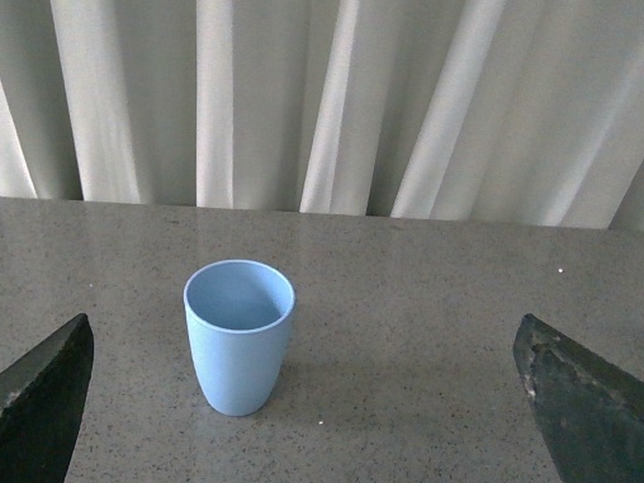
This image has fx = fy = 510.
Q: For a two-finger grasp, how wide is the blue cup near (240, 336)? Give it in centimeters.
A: 6.9 centimeters or so.
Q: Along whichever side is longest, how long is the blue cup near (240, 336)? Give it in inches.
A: I'd say 4.7 inches.
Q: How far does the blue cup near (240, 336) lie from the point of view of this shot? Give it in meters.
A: Its depth is about 0.327 meters.
